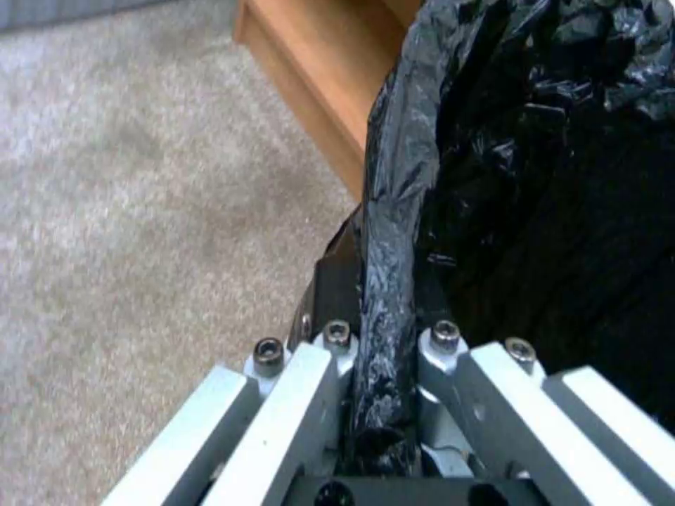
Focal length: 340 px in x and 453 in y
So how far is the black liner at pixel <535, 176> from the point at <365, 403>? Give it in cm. 15 centimetres.
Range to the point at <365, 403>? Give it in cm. 9 centimetres.
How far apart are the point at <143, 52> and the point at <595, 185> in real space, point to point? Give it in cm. 51 centimetres.
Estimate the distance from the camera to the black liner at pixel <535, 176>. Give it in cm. 18 centimetres.
